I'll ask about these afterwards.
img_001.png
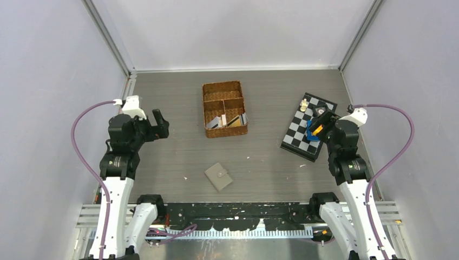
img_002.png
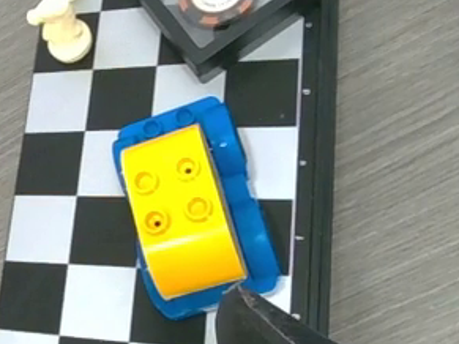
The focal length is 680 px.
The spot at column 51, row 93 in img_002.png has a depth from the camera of 368 millimetres.
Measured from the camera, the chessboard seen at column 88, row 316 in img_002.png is 322 millimetres away.
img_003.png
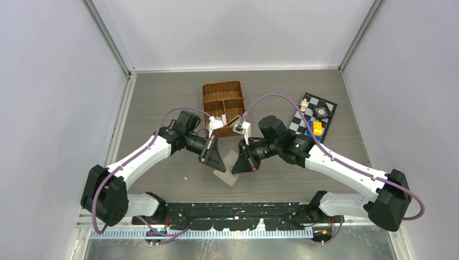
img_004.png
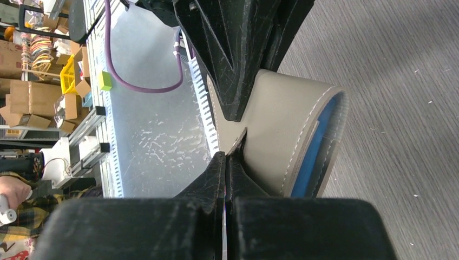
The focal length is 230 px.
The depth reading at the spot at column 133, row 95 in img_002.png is 360 millimetres.
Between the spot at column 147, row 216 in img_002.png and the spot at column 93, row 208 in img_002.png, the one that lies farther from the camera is the spot at column 93, row 208 in img_002.png.
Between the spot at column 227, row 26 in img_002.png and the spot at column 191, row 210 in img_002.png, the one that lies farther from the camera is the spot at column 227, row 26 in img_002.png.
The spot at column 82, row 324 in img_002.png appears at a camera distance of 321 millimetres.
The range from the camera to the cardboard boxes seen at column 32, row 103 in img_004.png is 2764 millimetres.
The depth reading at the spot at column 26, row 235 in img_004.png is 725 millimetres.
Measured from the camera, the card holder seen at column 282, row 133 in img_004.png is 115 millimetres away.
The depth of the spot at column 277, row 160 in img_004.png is 117 millimetres.
